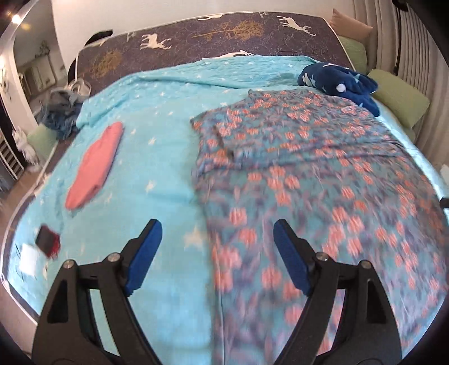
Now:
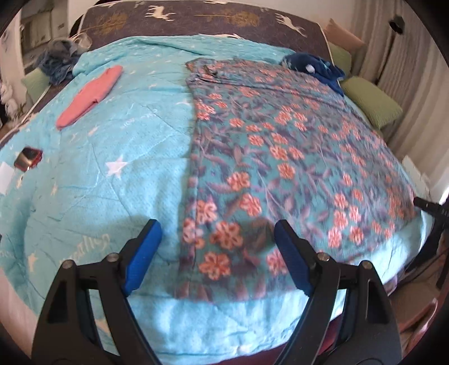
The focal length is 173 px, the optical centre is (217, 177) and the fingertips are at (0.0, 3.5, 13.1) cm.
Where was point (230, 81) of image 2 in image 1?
[255, 162]
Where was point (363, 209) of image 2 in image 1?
out of view
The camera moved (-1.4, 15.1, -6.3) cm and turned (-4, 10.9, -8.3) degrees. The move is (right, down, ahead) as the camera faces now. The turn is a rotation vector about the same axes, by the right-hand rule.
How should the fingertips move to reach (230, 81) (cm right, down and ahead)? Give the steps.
In image 1: (255, 162)
Lens distortion: too large to triangulate
Depth by eye: about 28.6 cm
Right of the camera: about 2.4 cm
Down from the camera: about -17.9 cm
Offset = (right, down, depth) - fingertips = (2.4, -17.9, 28.6) - (0.0, 3.5, 13.1) = (2.4, -21.4, 15.5) cm
Between the fingers? no
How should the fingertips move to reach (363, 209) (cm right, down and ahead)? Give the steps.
In image 1: out of view, so can't triangulate
Depth by eye: about 13.9 cm
Right of the camera: about 16.3 cm
Down from the camera: about 3.5 cm
Offset = (right, down, depth) - fingertips = (16.3, 3.5, 13.9) - (0.0, 3.5, 13.1) = (16.3, 0.0, 0.8) cm
Between the fingers? no
